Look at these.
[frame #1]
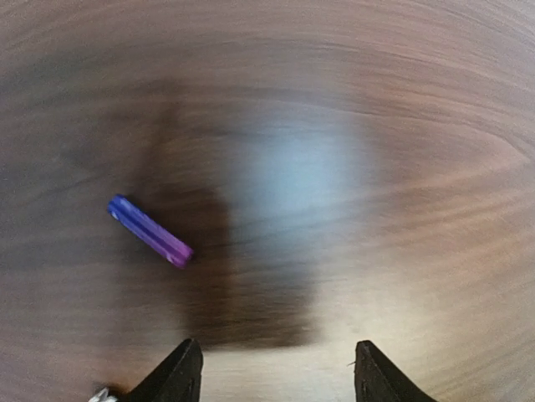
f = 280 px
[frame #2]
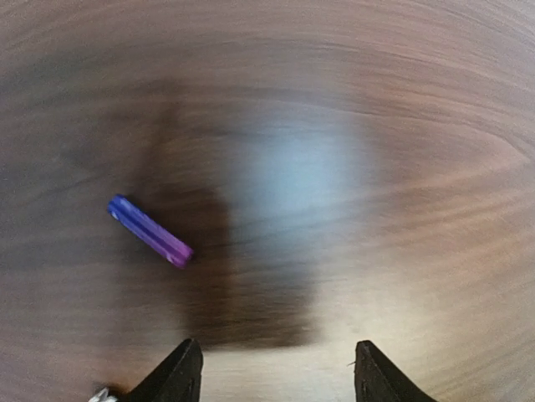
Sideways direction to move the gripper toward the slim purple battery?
left
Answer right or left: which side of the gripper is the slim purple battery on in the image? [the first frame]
left
